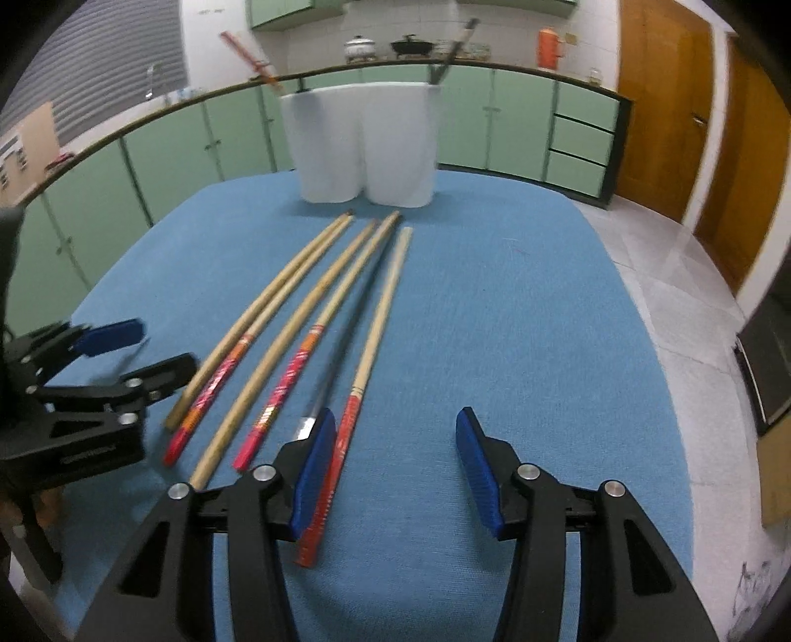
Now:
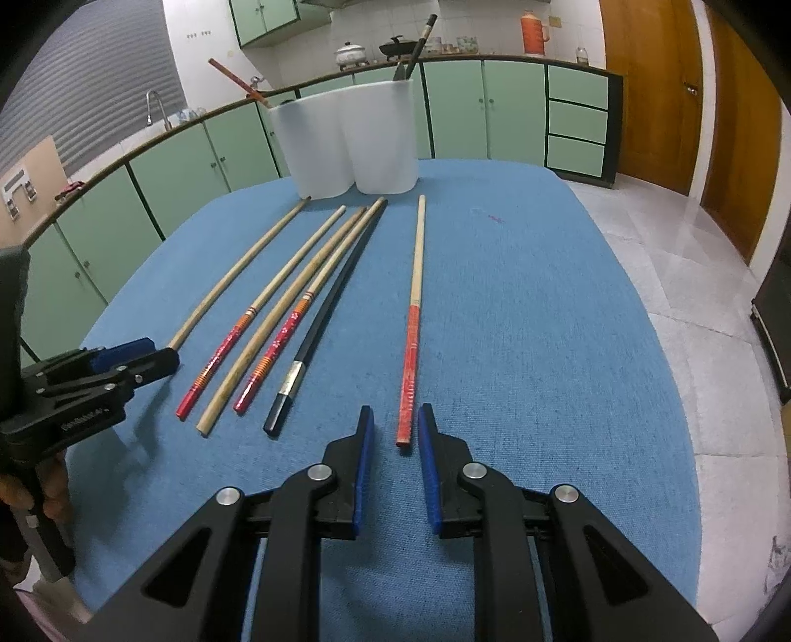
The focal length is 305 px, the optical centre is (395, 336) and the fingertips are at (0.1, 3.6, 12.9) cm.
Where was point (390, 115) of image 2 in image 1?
[418, 121]
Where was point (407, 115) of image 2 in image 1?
[434, 123]
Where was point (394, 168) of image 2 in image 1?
[413, 180]
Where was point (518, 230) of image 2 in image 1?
[537, 256]
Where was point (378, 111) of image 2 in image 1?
[405, 115]
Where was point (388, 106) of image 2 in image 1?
[418, 111]
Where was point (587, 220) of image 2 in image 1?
[601, 250]
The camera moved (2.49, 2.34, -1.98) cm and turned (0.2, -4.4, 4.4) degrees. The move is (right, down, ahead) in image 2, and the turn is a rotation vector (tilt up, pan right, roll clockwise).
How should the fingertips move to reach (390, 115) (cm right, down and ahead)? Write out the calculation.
In image 1: (418, 121)
Lens distortion: large, but it mostly cancels out here
With the camera's turn undone = (418, 121) rotated by (-0.2, 4.4, -4.4) degrees = (425, 119)
Disparity in x = 425 - 390 = 35 px
Pixels from centre = 425 - 395 = 30 px
Depth = (focal length · move right - pixels from centre · move ahead) / disparity = (305 · 2.49 - 30 · (-1.98)) / 35 = (759.45 - (-59.4)) / 35 = 818.85 / 35 = 23.4 cm
Right of the camera ≈ -0.4 cm
Down from the camera ≈ -21.0 cm
From the fingertips = (right, down, depth) - fingertips = (-0.4, -21.0, 23.4) - (0.1, 3.6, 12.9) = (-0.5, -24.6, 10.5) cm
Between the fingers? no
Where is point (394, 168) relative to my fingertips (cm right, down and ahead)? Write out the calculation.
In image 1: (413, 180)
Lens distortion: large, but it mostly cancels out here
With the camera's turn undone = (413, 180) rotated by (-0.2, 4.4, -4.4) degrees = (424, 179)
Disparity in x = 424 - 394 = 30 px
Pixels from centre = 424 - 395 = 29 px
Depth = (focal length · move right - pixels from centre · move ahead) / disparity = (305 · 2.49 - 29 · (-1.98)) / 30 = (759.45 - (-57.42)) / 30 = 816.87 / 30 = 27.2 cm
Right of the camera ≈ -0.1 cm
Down from the camera ≈ -16.8 cm
From the fingertips = (right, down, depth) - fingertips = (-0.1, -16.8, 27.2) - (0.1, 3.6, 12.9) = (-0.2, -20.4, 14.3) cm
Between the fingers? no
